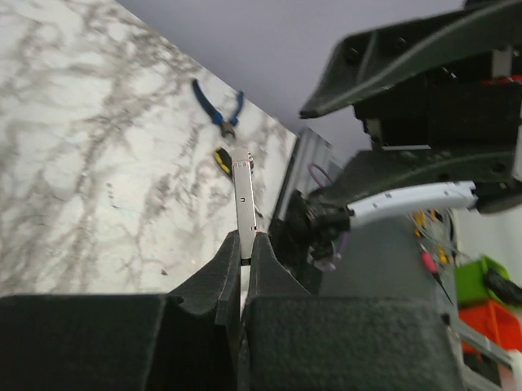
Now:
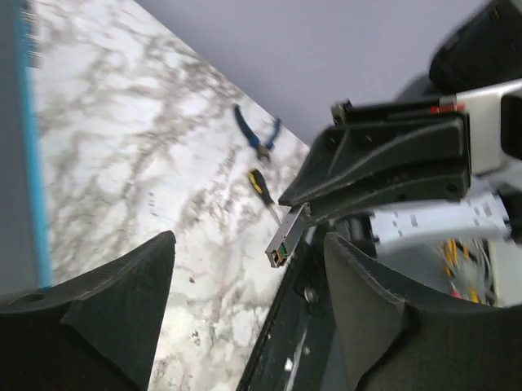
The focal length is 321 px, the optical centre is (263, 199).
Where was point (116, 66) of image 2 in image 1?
[50, 41]
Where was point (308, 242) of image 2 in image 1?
[282, 218]
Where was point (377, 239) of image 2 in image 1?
[352, 212]
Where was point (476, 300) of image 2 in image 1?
[444, 259]
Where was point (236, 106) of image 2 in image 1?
[194, 80]
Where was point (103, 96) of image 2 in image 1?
[39, 78]
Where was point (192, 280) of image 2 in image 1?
[164, 273]
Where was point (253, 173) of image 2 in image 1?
[218, 152]
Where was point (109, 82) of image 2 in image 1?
[45, 61]
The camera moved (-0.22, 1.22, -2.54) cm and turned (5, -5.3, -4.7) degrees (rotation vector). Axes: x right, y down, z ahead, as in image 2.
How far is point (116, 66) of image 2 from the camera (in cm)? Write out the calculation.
In image 1: (50, 41)
Lens distortion: small
Without the rotation = (50, 41) rotated by (-5, 5.3, 4.7) degrees = (108, 67)
Parallax in x = 108 - 116 = -8 px, too small to triangulate
Depth ≈ 60.5 cm
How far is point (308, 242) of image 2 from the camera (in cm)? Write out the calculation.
In image 1: (282, 218)
Lens distortion: small
Without the rotation = (282, 218) rotated by (-5, 5.3, 4.7) degrees = (310, 249)
Parallax in y = 249 - 242 = 7 px, too small to triangulate
Depth ≈ 65.0 cm
